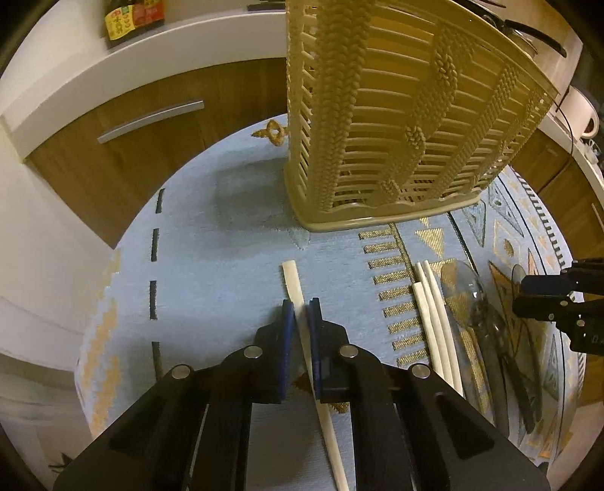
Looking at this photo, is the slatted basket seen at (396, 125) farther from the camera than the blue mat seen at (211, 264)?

no

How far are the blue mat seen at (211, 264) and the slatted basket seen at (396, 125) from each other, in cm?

about 13.3 cm

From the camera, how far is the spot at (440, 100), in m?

about 0.070 m

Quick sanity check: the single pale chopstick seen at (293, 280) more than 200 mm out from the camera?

no

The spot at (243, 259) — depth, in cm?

about 14.6 cm

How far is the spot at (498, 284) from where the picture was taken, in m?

about 0.143 m

